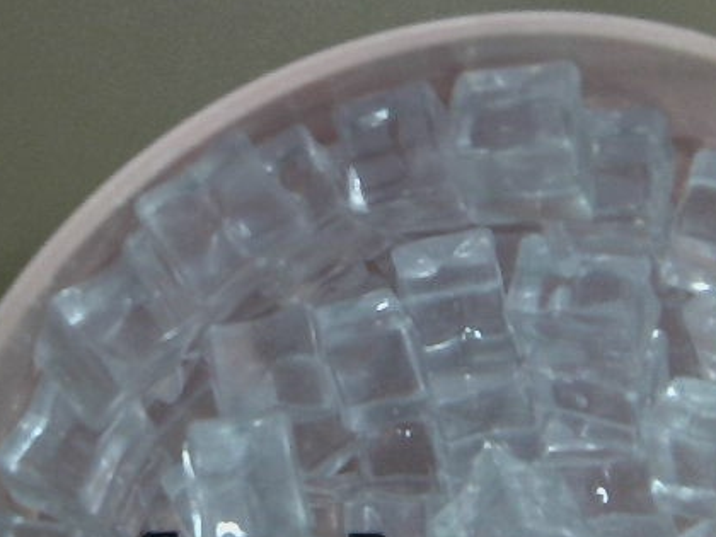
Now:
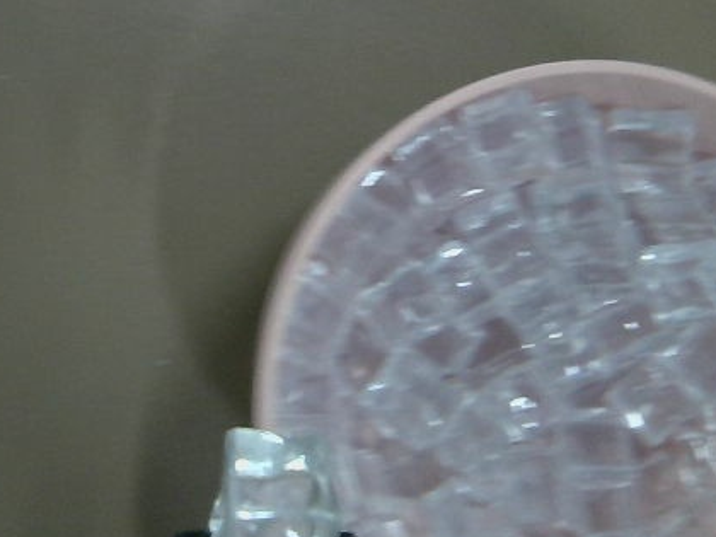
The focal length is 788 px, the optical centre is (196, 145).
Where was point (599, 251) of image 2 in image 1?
[599, 364]
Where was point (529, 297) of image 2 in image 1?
[471, 404]
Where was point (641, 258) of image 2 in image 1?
[662, 393]
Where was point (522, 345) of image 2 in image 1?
[438, 468]
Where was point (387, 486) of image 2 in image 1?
out of view
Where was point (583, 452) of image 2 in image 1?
out of view
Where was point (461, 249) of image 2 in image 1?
[391, 299]
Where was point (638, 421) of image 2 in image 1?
out of view
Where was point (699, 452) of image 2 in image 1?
out of view
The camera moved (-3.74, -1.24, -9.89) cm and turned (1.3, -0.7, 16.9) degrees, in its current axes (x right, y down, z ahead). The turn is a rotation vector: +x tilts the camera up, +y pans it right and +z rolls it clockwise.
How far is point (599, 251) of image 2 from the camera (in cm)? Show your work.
Match in image 1: (599, 364)
Lens distortion: small
Corrected for the turn = (599, 364) rotated by (-1.3, 0.7, -16.9) degrees = (663, 255)
Disparity in x = 663 - 599 = 64 px
Pixels from centre = 663 - 196 = 467 px
Depth = (focal length * move right - pixels from centre * move ahead) / disparity = (788 * (-3.74) - 467 * (-9.89)) / 64 = (-2947.12 - (-4618.63)) / 64 = 1671.51 / 64 = 26.1 cm
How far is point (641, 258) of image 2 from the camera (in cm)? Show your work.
Match in image 1: (662, 393)
Lens distortion: small
Corrected for the turn = (662, 393) rotated by (-1.3, 0.7, -16.9) degrees = (733, 264)
Disparity in x = 733 - 641 = 92 px
Pixels from centre = 733 - 196 = 537 px
Depth = (focal length * move right - pixels from centre * move ahead) / disparity = (788 * (-3.74) - 537 * (-9.89)) / 92 = (-2947.12 - (-5310.93)) / 92 = 2363.81 / 92 = 25.7 cm
